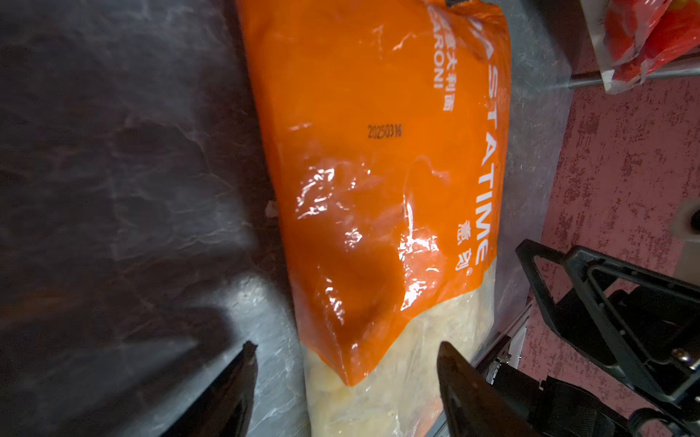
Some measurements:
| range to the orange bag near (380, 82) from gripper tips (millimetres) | 95 |
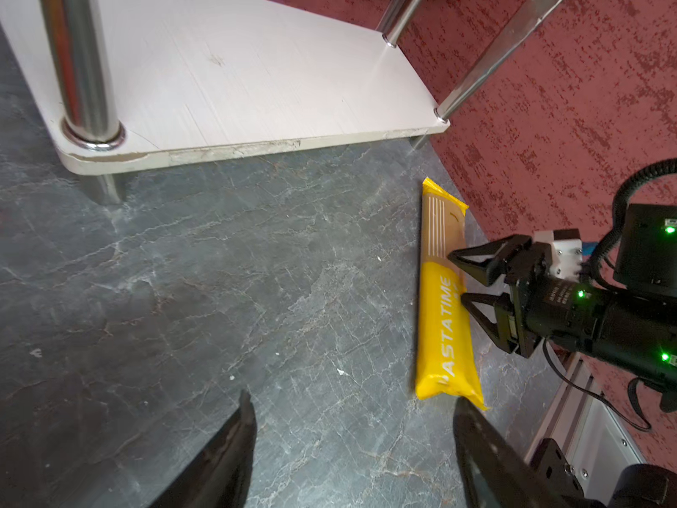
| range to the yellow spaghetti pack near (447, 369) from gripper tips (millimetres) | 231 |
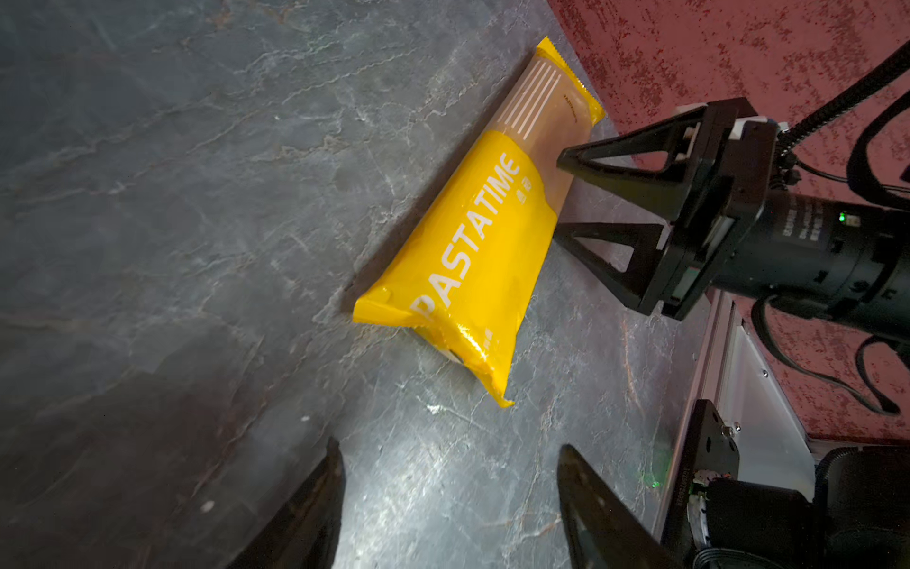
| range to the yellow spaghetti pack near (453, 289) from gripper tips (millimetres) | 80 |
